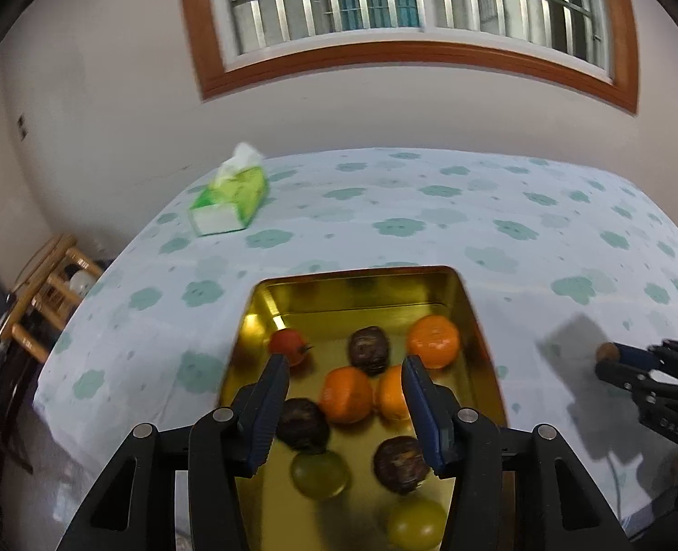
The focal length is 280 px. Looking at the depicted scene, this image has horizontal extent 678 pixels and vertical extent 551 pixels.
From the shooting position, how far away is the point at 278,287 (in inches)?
9.42

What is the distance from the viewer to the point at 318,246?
0.349 metres

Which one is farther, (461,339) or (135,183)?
(135,183)

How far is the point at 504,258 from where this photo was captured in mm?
289

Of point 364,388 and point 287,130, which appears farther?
point 287,130

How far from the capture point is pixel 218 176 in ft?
1.374

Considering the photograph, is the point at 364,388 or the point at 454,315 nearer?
the point at 364,388

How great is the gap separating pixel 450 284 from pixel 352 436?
144 millimetres

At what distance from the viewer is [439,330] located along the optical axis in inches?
7.69

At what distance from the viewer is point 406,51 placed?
57.6 cm

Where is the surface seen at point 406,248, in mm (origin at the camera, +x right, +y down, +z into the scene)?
(79, -33, 324)

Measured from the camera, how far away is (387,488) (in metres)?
0.136

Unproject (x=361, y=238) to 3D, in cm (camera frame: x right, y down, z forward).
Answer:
(2.8, -4.6, 34.8)

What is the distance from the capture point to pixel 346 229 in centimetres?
36.8

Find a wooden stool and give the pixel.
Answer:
[45, 293]

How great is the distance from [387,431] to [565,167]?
71.6cm

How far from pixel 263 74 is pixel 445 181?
65.8cm

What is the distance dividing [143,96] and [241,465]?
1260 millimetres
